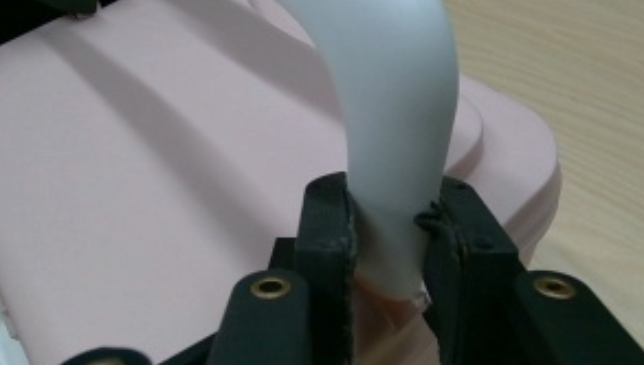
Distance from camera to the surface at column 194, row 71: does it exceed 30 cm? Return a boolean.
false

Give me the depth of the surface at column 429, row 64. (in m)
0.075 m

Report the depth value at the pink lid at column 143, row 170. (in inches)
6.4 in

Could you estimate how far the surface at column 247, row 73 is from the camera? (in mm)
188 mm

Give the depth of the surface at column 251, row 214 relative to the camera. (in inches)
5.2 in

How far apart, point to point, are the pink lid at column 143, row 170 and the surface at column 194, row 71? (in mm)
52 mm

